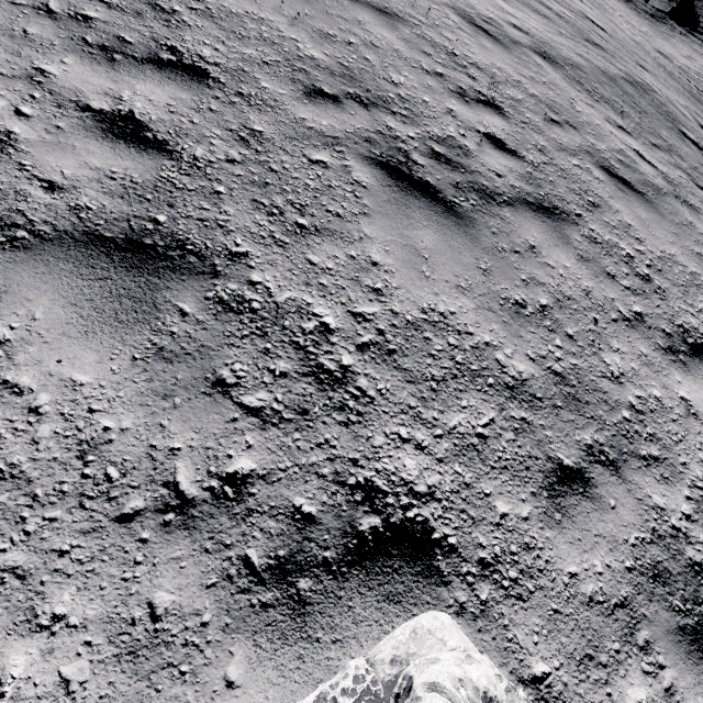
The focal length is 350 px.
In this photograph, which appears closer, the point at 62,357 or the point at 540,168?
the point at 62,357

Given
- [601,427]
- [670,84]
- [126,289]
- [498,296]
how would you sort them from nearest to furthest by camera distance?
[126,289] < [601,427] < [498,296] < [670,84]

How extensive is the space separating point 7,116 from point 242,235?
1.66 meters

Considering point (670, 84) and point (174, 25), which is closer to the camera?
point (174, 25)

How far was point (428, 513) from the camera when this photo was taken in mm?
1937

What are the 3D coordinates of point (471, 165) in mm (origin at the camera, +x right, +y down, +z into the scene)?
(1352, -2093, 3951)

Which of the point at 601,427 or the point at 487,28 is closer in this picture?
the point at 601,427

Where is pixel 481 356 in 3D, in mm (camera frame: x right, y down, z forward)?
(974, 37, 2631)

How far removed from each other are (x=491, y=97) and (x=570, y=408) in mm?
4886

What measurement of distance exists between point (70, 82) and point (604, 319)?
16.0 ft

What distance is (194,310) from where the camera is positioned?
81.7 inches

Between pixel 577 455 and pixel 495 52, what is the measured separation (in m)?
7.21

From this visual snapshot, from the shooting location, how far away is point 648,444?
107 inches

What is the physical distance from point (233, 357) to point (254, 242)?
91cm

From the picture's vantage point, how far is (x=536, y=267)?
341cm

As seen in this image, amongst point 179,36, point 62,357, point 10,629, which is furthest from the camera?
point 179,36

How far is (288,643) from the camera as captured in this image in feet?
4.87

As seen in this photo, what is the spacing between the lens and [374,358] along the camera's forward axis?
232 cm

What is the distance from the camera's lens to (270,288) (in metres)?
2.32

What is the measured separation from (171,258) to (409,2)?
6885mm

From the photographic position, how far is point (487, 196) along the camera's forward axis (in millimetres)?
3744

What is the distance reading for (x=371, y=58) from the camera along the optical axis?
4418 mm

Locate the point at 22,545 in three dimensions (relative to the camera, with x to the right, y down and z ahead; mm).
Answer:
(-1292, 762, 1381)
